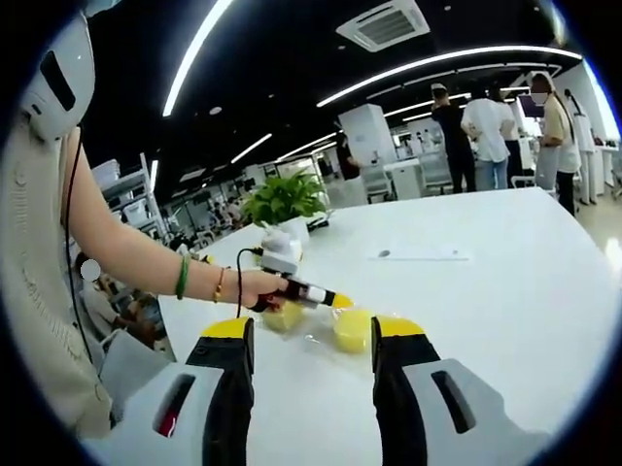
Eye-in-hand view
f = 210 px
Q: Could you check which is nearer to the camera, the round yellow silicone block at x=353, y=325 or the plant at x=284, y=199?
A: round yellow silicone block
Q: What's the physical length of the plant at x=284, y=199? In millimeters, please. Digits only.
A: 373
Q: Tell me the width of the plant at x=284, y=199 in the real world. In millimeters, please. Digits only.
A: 184
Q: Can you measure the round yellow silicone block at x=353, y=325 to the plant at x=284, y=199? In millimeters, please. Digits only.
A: 624
